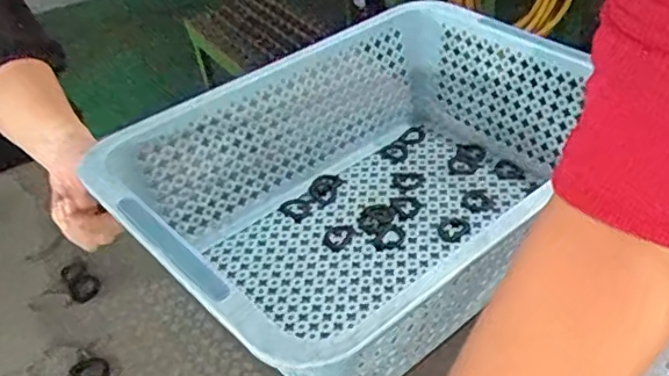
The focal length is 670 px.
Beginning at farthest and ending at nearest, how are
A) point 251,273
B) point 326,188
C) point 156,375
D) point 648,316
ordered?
point 326,188
point 251,273
point 156,375
point 648,316

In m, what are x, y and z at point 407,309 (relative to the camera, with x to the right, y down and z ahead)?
(0.041, 0.068, 0.372)

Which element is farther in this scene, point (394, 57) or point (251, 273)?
point (394, 57)

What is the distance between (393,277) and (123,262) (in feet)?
0.771

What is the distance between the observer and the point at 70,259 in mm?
603

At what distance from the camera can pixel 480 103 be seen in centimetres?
67.9

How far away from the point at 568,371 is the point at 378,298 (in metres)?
0.263

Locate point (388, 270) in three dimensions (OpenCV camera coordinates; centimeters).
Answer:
(4.6, 7.0, 55.9)

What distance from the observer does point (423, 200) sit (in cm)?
63.0

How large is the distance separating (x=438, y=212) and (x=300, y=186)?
0.455ft

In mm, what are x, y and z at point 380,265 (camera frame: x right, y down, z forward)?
(39, 65, 565)

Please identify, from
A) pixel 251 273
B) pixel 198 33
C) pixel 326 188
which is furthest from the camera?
pixel 198 33

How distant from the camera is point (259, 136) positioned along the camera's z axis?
0.623 meters

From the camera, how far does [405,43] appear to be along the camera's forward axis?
0.703 m

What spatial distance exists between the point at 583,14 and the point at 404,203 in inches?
50.10

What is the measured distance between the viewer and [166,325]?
1.781 ft

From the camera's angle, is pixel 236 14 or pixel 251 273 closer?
pixel 251 273

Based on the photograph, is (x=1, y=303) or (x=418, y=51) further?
(x=418, y=51)

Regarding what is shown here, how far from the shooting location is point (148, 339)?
53.5cm

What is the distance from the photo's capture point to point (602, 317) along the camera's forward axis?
28.5 centimetres

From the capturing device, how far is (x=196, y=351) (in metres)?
0.519

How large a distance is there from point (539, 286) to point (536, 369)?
0.037 m

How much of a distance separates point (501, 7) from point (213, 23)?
2.665 ft
